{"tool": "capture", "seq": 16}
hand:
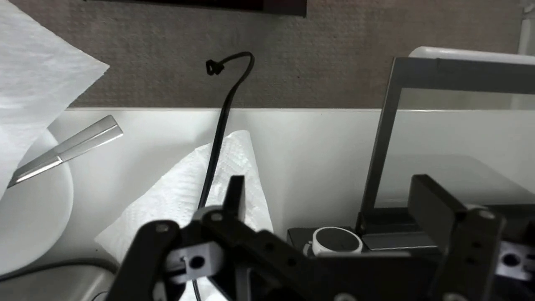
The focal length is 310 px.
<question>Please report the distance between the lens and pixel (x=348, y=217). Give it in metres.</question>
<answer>0.350</answer>
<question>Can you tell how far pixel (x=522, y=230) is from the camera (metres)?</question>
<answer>0.114</answer>
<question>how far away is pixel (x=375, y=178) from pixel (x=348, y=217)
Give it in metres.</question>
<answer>0.074</answer>
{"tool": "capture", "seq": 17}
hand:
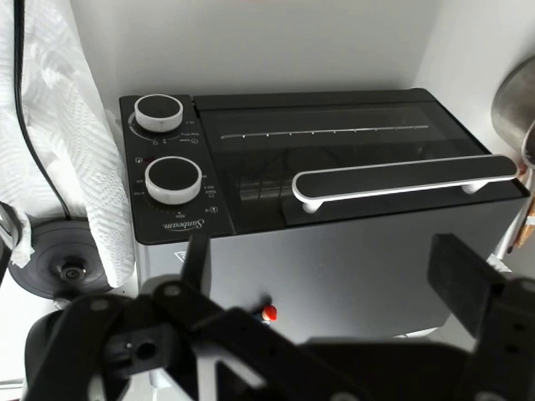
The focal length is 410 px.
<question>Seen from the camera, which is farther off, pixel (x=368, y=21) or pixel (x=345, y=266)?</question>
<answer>pixel (x=368, y=21)</answer>
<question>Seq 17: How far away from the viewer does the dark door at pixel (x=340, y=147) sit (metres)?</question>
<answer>0.401</answer>
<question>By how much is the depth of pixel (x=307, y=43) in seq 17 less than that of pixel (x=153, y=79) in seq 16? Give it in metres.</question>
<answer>0.551</answer>
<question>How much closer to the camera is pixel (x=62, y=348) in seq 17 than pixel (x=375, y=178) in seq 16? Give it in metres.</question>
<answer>0.207</answer>
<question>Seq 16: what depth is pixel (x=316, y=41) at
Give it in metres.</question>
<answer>1.045</answer>
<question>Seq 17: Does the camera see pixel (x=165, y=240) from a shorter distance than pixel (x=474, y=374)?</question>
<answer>No</answer>
